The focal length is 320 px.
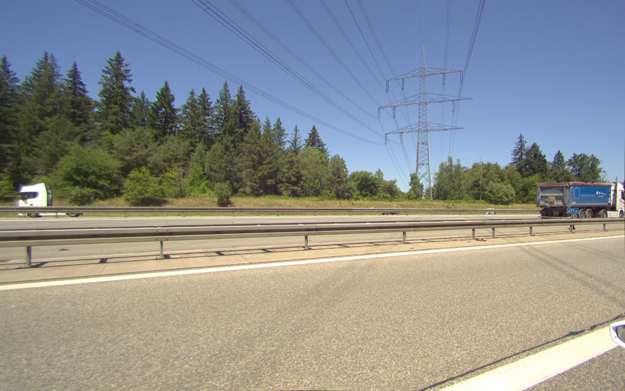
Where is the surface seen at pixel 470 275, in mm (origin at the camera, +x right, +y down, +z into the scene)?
(3229, 1547, 6648)

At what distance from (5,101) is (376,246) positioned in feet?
283

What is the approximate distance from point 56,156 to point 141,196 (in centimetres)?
2550

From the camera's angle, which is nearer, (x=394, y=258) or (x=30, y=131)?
(x=394, y=258)

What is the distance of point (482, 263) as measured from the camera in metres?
7.98

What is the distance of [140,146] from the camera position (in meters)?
70.5

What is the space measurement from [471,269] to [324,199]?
69.4 metres

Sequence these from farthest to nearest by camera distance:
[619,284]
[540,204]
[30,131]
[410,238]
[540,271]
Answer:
[30,131] → [540,204] → [410,238] → [540,271] → [619,284]

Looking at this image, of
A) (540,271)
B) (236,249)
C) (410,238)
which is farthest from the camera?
(410,238)

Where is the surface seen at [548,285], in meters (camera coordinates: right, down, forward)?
(4.27, 1.55, 5.86)

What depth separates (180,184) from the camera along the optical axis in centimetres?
7082

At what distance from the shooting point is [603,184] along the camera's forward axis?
31.3 metres

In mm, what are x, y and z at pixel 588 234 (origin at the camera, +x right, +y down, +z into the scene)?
(13150, 1665, 15386)

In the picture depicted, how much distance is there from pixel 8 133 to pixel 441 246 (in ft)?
280

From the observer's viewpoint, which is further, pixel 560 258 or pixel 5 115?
pixel 5 115

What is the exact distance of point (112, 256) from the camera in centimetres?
826

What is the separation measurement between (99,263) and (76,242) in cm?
79

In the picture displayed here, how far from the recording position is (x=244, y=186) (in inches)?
3121

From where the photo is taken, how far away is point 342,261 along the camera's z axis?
7815 millimetres

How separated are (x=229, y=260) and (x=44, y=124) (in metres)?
80.5

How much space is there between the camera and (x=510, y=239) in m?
12.9

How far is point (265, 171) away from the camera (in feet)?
259
